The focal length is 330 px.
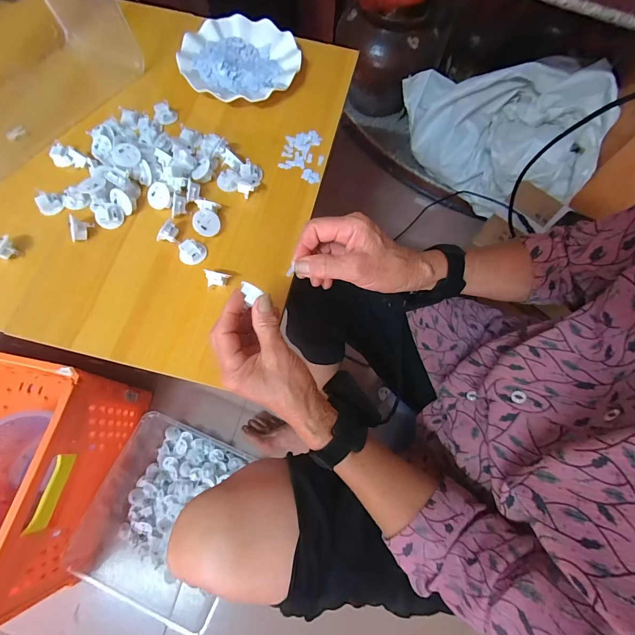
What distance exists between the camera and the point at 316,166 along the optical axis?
1.575ft

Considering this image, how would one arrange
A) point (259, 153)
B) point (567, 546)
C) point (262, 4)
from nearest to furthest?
point (567, 546) < point (259, 153) < point (262, 4)

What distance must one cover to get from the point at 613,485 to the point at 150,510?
811mm

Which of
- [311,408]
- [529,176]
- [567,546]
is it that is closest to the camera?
[567,546]

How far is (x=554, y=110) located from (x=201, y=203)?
3.036 ft

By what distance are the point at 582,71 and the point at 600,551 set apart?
3.342ft

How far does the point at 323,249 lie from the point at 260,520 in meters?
0.276

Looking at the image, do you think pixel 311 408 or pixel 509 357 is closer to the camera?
pixel 311 408

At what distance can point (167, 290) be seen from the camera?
40.7 centimetres

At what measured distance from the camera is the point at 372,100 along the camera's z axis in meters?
1.054

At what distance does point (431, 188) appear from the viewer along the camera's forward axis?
1.080 m

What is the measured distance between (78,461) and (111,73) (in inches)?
26.16

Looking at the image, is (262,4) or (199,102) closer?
(199,102)

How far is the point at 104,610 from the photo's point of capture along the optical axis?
2.397ft

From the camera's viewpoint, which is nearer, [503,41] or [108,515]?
[108,515]

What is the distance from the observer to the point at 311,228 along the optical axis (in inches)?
12.53

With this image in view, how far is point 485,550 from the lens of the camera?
0.943ft

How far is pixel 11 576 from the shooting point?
0.514 m

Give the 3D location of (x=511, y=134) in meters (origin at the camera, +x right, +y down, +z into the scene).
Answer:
(0.503, -0.474, 0.857)

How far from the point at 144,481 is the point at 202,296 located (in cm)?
56.6

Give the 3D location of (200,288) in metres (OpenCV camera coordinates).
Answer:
(-0.143, -0.035, 0.407)

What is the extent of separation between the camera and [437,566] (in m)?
0.295

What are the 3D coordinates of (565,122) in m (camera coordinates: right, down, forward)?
(0.611, -0.480, 0.815)
